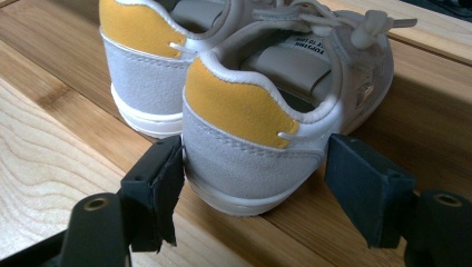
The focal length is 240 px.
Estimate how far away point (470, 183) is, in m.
0.136
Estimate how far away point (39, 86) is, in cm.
16.9
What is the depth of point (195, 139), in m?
0.082
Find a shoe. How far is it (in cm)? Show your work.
Location: (287, 86)
Opposite edges: (227, 39), (327, 139)
Apparent span = sqrt((327 - 227)**2 + (139 - 39)**2) = 141 px
Actual span ~ 5.1 cm
Distance from the camera = focal length * actual span / apparent span = 240 * 5.1 / 141 = 8.7 cm
